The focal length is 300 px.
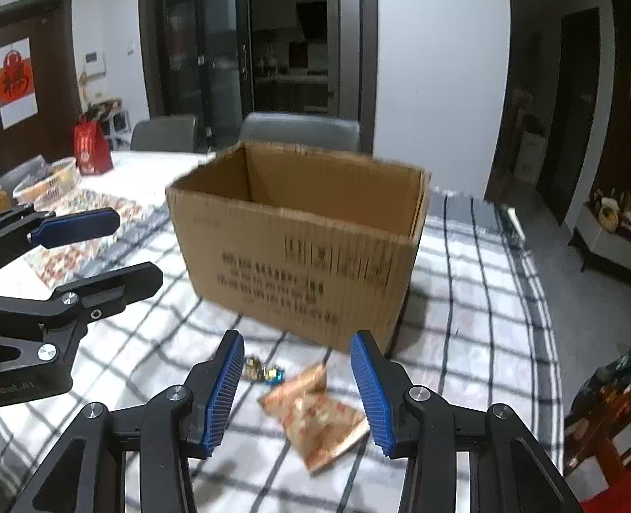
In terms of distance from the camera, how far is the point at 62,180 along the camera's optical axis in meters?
0.642

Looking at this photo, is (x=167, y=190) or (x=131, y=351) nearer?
(x=167, y=190)

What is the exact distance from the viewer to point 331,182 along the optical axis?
34.4 centimetres

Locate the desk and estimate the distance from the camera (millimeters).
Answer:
[475,311], 335 millimeters

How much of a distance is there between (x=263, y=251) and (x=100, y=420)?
0.194 metres

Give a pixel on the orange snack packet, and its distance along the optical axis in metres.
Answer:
(317,411), 0.208 metres

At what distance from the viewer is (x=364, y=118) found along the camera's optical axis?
1302 millimetres

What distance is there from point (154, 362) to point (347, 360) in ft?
0.663

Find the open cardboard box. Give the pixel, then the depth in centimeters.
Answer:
[303, 234], 21.4 centimeters

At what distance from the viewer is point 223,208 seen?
23.1cm

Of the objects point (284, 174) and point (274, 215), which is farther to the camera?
point (284, 174)

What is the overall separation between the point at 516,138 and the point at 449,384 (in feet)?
11.494

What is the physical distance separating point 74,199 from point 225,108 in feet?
4.253

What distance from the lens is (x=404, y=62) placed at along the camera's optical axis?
41.94 inches

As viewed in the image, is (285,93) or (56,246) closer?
(56,246)

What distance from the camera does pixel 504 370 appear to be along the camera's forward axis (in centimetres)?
26.3

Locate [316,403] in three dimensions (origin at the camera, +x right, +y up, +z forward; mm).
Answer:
(2, -115, 212)

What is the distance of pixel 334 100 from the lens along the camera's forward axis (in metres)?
1.542

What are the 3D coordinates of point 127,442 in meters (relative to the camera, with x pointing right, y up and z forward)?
(-0.053, -0.054, 0.059)

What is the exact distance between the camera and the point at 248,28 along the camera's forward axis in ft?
4.160
